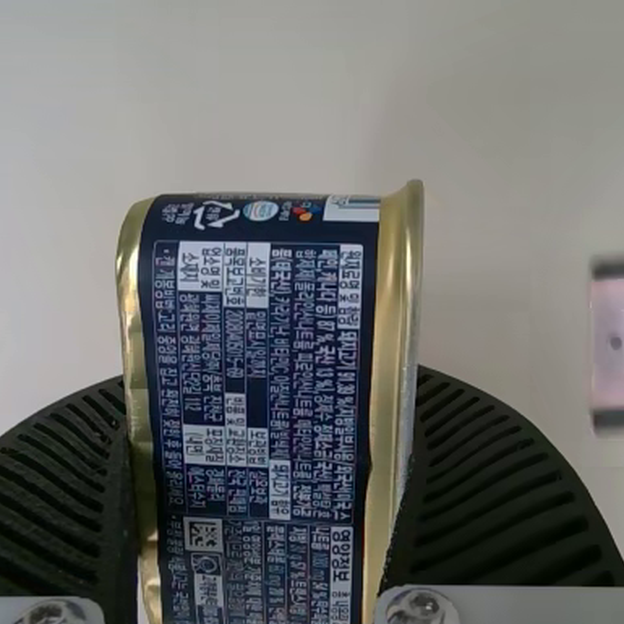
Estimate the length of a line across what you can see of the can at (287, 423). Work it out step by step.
Real size ≈ 4.6 cm
Endpoints: (127, 423), (412, 423)
Size in the image = 412 − 127 = 285 px
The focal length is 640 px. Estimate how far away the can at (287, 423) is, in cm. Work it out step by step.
Distance = focal length × real size ÷ size in the image = 640 × 4.6 ÷ 285 = 10.3 cm
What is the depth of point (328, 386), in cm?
9.8
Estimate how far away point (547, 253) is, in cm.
22.1
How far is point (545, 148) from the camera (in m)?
0.215
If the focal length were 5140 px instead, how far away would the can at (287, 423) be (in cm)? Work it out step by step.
Distance = focal length × real size ÷ size in the image = 5140 × 4.6 ÷ 285 = 83.0 cm
